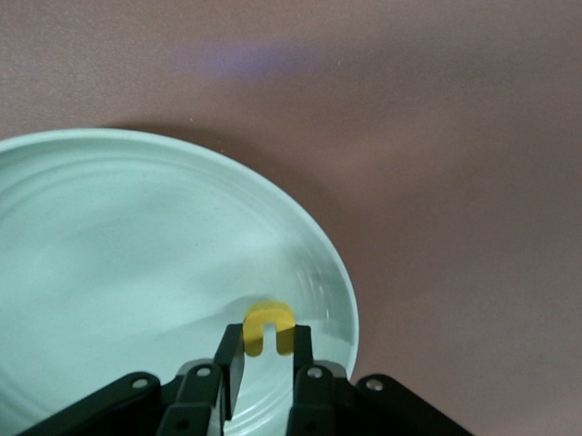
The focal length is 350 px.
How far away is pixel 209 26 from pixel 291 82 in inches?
1.44

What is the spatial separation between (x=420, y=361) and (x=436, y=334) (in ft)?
0.066

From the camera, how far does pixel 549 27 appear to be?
5.73 inches

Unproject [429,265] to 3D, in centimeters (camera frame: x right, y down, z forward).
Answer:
(7.1, 2.4, 18.2)

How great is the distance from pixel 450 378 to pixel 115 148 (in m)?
0.222

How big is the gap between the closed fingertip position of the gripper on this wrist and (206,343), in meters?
0.037

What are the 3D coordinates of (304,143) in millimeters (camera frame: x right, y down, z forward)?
(5, -32, 151)

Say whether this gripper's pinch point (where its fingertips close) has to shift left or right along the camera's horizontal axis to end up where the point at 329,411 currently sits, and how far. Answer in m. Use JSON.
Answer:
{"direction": "right", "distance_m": 0.020}

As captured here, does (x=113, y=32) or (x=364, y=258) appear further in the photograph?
(x=364, y=258)

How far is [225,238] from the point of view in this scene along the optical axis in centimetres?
15.8

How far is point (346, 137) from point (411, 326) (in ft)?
0.372

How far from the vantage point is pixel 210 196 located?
5.83 inches

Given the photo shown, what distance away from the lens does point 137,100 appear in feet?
0.451

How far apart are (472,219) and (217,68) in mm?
138

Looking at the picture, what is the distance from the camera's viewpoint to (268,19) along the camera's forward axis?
0.436 feet

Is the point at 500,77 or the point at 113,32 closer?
the point at 113,32

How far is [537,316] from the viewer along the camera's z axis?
20.5 centimetres

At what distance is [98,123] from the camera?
0.139 metres

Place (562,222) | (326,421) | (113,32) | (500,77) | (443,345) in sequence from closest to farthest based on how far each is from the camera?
1. (326,421)
2. (113,32)
3. (500,77)
4. (562,222)
5. (443,345)

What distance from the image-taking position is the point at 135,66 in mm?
133

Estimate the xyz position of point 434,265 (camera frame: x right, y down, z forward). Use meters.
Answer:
(0.073, 0.024, 0.182)

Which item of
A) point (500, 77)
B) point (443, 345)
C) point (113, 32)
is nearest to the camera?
point (113, 32)

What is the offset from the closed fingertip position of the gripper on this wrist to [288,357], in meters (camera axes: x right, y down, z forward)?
(0.008, 0.013, 0.021)

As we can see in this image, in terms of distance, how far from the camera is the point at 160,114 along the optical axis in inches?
5.53

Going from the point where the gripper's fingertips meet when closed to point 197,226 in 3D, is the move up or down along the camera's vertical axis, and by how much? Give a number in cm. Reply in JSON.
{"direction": "up", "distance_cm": 5.7}

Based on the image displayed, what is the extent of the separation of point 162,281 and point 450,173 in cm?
14.4

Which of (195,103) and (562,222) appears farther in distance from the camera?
(562,222)
